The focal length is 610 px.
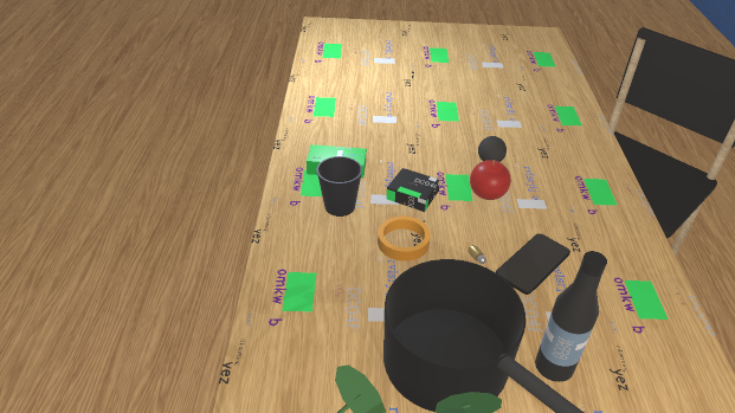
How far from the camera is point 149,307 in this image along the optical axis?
7.017ft

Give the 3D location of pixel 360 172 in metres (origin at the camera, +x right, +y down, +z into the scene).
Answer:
(-0.012, -0.063, 1.132)

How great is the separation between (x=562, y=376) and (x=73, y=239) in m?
2.070

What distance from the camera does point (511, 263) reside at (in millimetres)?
1073

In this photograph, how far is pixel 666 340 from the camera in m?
0.957

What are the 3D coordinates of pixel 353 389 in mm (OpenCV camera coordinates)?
(-12, 156, 514)

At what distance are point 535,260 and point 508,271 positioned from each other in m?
0.061

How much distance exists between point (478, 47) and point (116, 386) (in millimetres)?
1493

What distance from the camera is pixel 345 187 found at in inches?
43.90

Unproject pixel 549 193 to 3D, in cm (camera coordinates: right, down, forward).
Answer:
(37.7, -2.7, 124.1)

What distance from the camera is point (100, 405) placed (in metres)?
1.844

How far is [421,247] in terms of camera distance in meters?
1.077

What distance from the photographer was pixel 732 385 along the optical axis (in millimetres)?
893

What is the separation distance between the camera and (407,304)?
3.140 feet

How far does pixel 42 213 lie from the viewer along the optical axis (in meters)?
2.501

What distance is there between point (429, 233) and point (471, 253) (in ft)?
0.280
